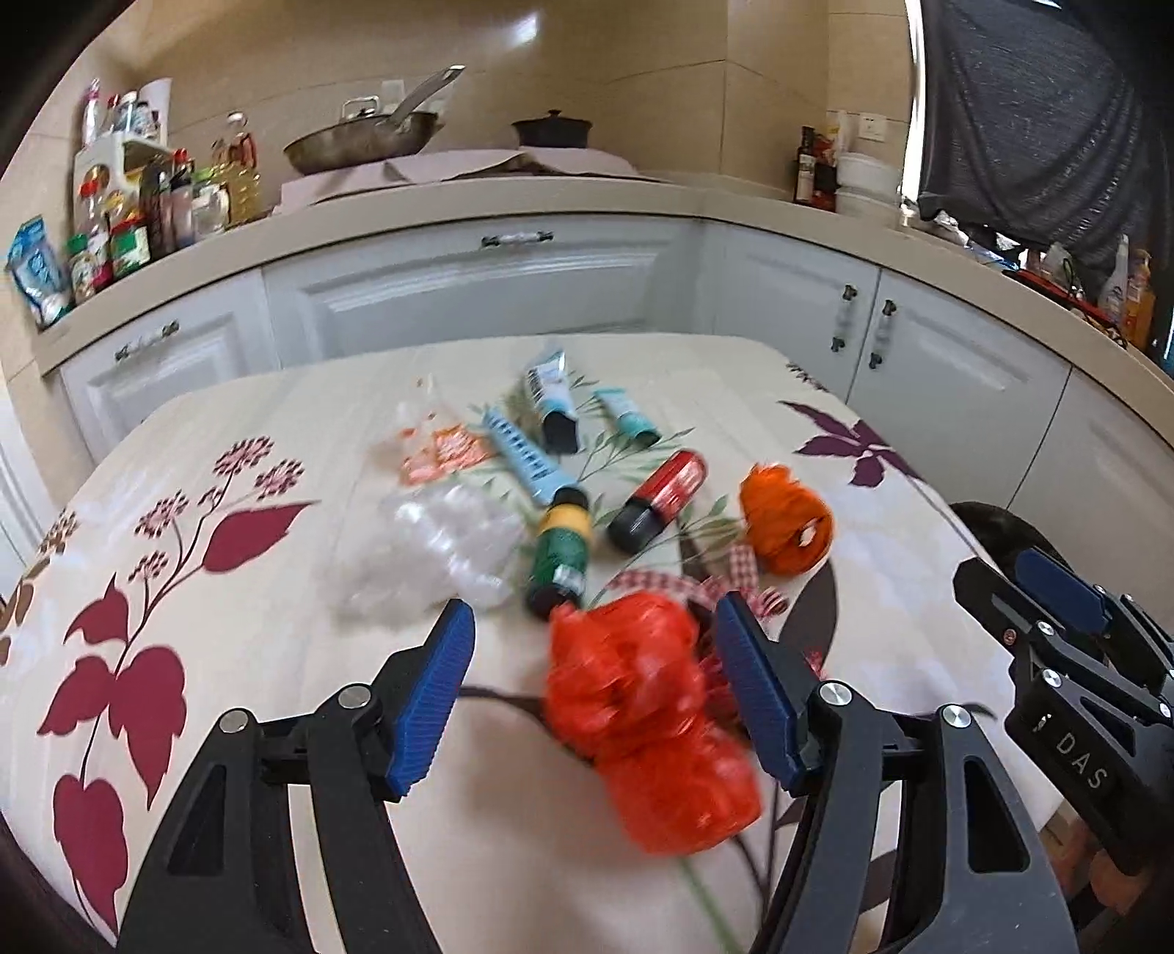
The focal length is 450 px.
red bag pixel - (646, 720)
small orange wrapper position in the image - (445, 452)
table pixel - (243, 412)
